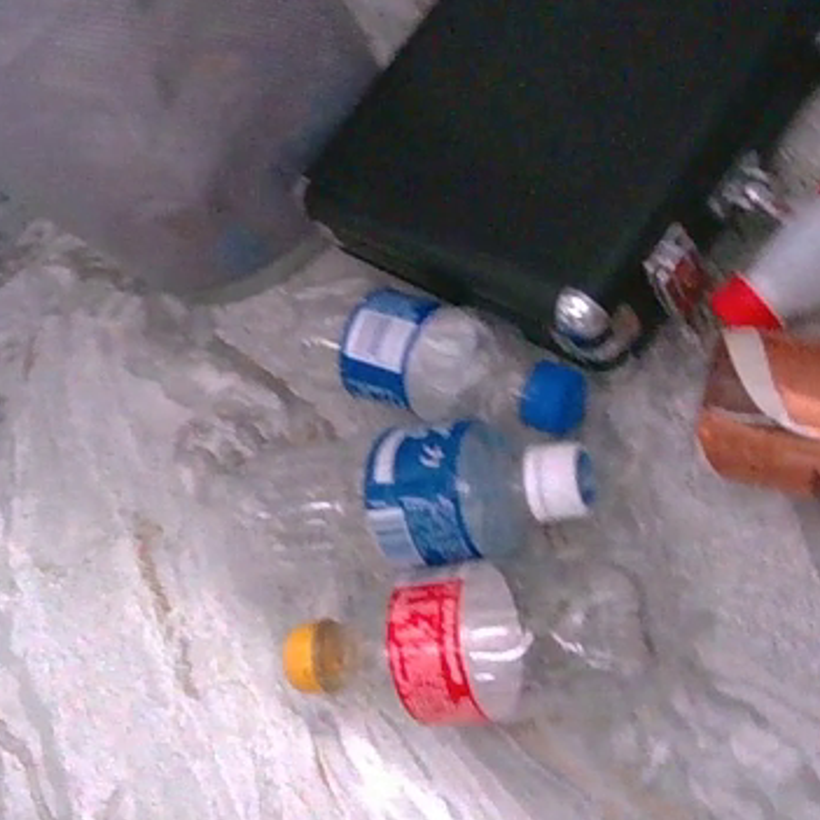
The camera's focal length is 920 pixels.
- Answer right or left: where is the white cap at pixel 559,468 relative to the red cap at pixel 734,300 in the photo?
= left
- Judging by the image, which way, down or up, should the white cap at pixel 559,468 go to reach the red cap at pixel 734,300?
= up
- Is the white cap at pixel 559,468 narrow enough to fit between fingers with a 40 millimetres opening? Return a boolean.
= True
